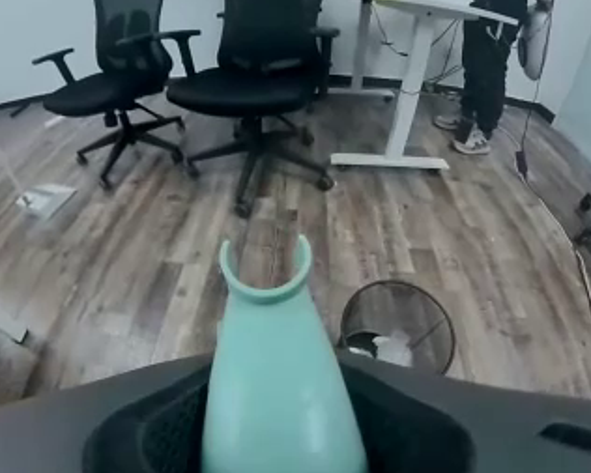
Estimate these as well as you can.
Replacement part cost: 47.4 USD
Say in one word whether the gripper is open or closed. Open
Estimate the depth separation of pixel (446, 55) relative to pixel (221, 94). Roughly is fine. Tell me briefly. 1.00m.
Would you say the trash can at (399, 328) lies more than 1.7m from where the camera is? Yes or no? No
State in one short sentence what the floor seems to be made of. The floor seems to be made of wood or wood-look planks.
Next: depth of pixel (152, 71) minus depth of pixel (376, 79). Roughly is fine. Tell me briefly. About -0.96m.
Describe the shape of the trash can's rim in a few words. Round, like a ring
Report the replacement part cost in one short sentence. The replacement part costs 47.4 USD.
